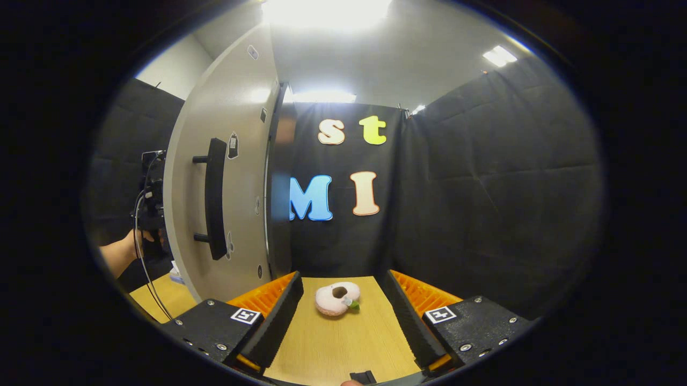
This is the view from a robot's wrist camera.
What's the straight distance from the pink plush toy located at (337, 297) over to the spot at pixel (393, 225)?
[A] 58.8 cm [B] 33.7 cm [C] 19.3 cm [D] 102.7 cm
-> A
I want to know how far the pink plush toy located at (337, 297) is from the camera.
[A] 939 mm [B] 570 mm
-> B
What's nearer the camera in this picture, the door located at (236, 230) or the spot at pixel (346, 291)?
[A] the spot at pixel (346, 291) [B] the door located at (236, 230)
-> B
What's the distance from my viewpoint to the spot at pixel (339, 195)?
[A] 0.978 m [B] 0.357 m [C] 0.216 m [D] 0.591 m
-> A
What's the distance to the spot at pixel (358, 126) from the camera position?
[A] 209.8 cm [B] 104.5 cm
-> B
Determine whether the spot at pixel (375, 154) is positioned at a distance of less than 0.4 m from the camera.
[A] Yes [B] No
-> B
